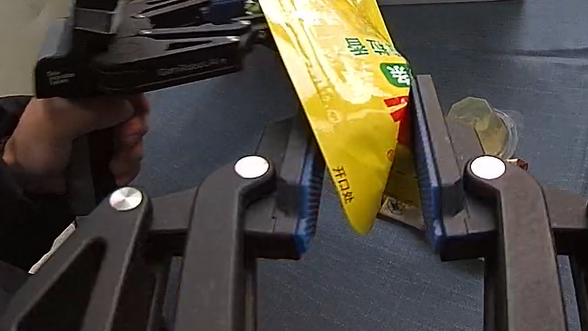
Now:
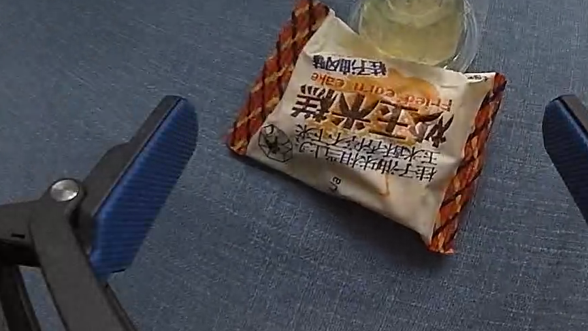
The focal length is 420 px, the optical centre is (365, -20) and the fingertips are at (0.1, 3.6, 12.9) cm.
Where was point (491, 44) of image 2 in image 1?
[523, 144]
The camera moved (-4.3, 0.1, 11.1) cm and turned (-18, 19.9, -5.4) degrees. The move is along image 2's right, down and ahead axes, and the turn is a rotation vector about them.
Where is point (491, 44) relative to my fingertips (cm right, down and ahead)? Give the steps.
Same point in image 1: (523, 144)
Lens distortion: too large to triangulate
Depth ≈ 14.7 cm
Right of the camera ≈ 4.6 cm
Down from the camera ≈ 2.3 cm
From the fingertips = (right, down, depth) − fingertips = (4.6, 2.3, 14.7) − (0.1, 3.6, 12.9) = (4.5, -1.3, 1.8) cm
If I closed now, would that point be between the fingertips? no
